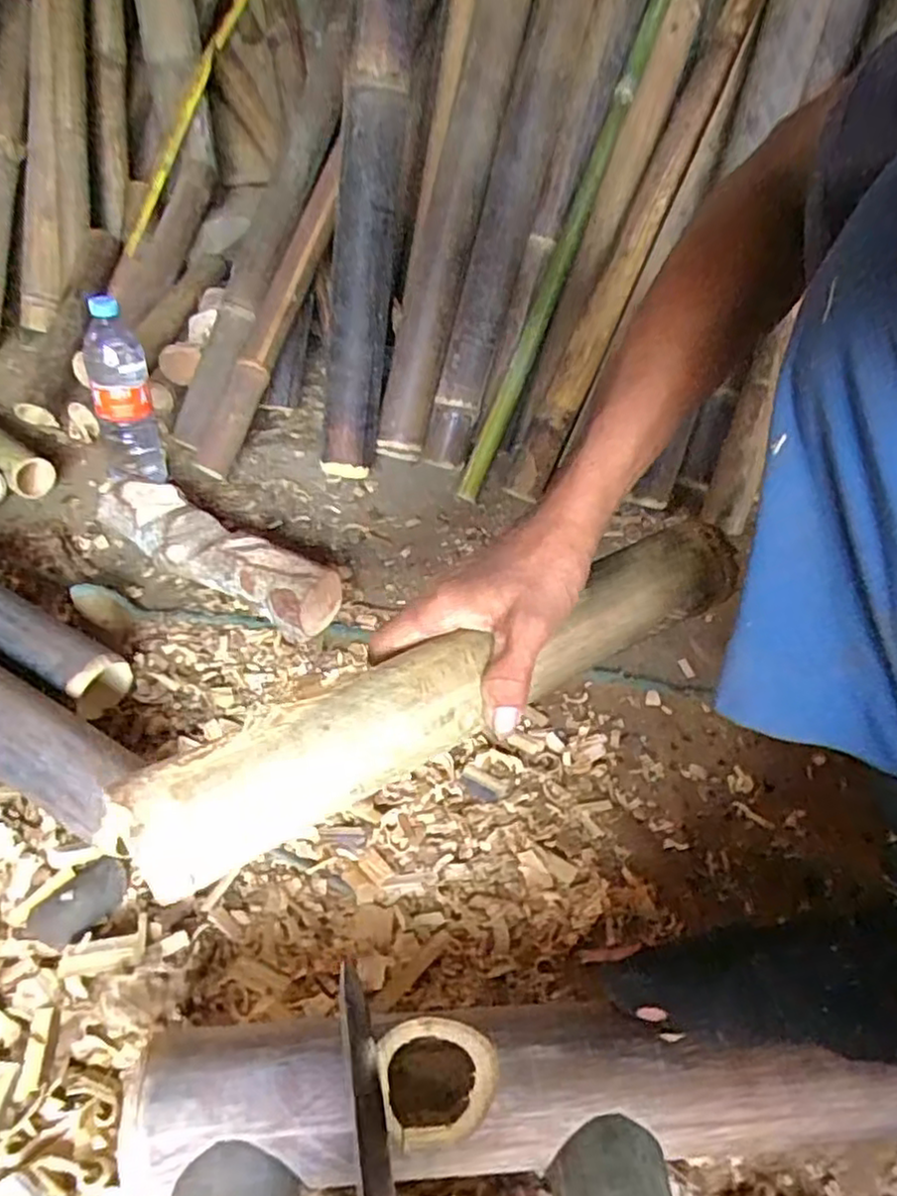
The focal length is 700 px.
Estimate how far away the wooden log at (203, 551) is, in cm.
77.5
